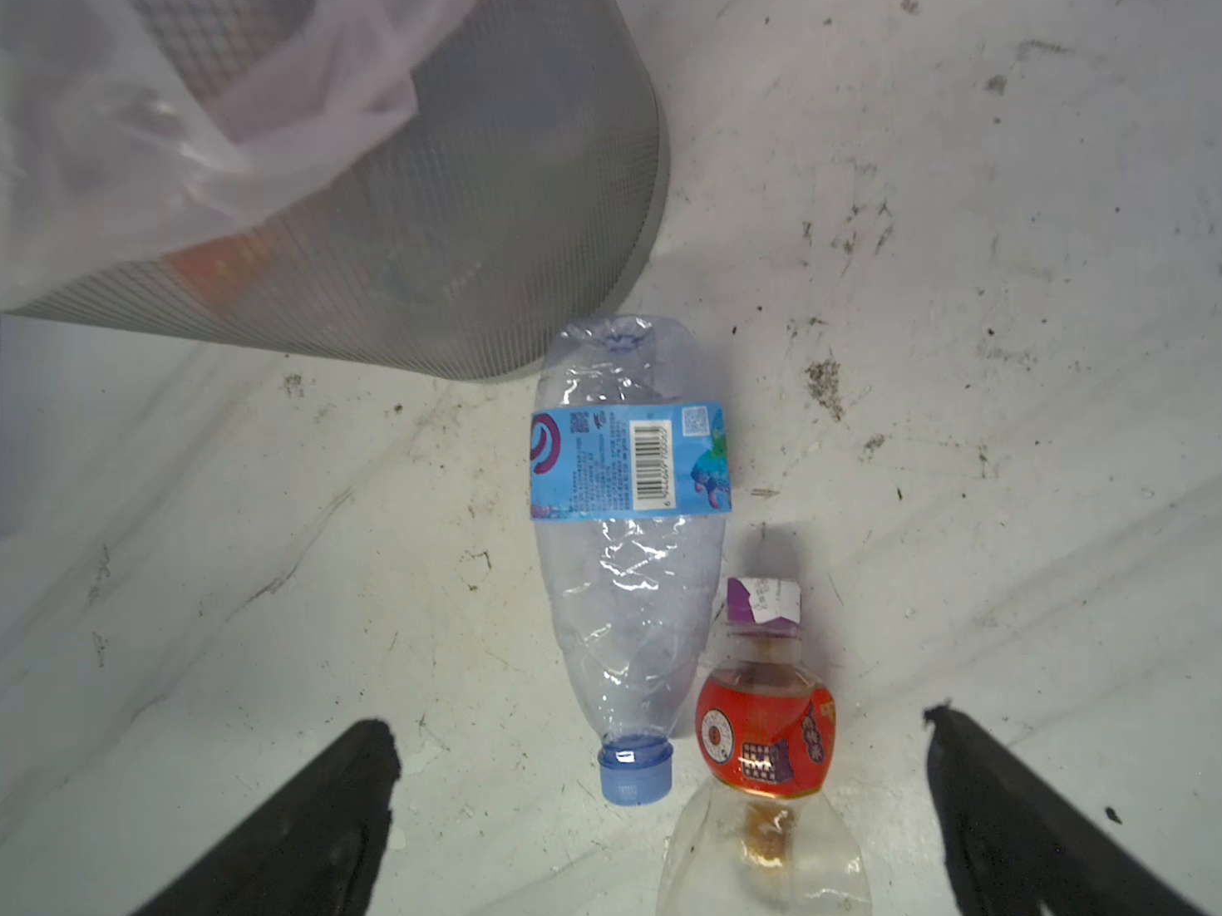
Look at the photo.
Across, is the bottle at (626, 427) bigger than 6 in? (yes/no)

No

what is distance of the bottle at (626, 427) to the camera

Estimated at 246 mm.

